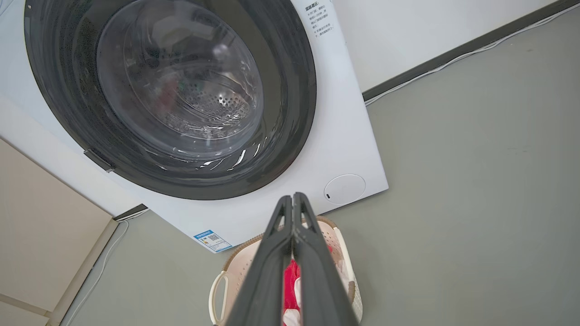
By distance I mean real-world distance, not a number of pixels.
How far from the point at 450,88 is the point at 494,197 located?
43.1cm

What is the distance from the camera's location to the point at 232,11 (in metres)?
0.324

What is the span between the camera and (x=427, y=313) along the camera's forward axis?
1.289 ft

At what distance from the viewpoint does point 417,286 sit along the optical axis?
427 mm

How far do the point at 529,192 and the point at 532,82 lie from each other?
374mm

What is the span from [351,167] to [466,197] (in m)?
0.256

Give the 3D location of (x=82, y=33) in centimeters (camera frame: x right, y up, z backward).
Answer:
(-32.9, 20.7, -34.1)

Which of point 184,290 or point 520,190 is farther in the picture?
point 184,290

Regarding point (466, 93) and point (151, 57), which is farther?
point (466, 93)

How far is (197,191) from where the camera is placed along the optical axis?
1.745ft

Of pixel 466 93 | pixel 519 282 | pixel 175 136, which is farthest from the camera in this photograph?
pixel 466 93

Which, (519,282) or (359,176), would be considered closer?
(519,282)

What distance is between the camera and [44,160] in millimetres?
1107

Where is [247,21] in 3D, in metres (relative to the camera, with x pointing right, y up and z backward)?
(-0.062, 0.213, -0.333)

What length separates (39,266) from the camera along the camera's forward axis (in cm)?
102.0

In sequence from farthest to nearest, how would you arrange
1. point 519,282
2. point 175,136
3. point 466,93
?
1. point 466,93
2. point 175,136
3. point 519,282

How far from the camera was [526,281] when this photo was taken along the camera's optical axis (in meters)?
0.351

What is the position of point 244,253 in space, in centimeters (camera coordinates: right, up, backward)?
(-10.8, -22.1, -54.4)

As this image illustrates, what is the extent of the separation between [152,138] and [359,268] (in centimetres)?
54.3

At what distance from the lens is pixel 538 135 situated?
1.615 ft

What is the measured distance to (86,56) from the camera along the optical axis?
14.40 inches

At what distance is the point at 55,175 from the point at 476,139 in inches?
73.23

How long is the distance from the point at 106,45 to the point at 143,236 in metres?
1.053
